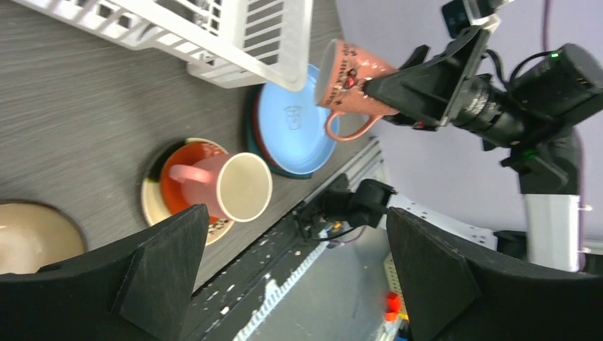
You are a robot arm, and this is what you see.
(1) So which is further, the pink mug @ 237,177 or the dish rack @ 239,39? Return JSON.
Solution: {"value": "dish rack"}
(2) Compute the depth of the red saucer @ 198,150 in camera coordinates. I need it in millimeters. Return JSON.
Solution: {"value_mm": 425}
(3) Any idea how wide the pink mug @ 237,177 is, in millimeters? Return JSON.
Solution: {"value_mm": 74}
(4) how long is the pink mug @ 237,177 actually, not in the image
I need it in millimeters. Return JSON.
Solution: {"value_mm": 113}
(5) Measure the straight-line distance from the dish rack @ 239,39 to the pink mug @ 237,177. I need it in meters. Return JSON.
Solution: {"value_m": 0.226}
